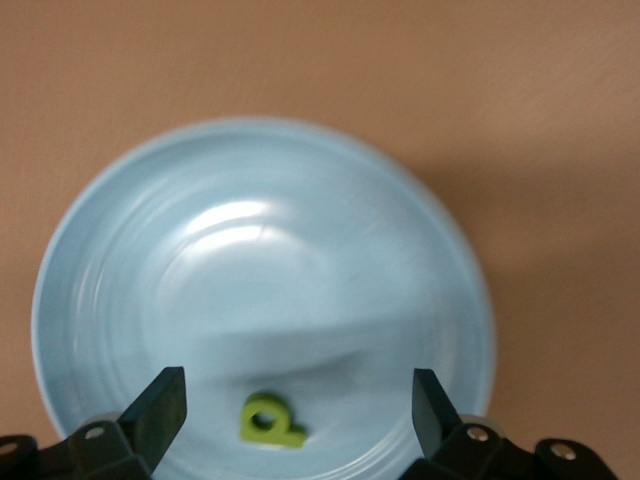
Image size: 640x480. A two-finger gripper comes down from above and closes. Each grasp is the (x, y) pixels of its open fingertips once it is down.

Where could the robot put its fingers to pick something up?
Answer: [[273, 458], [278, 374]]

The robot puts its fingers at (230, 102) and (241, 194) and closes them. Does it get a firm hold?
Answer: Yes

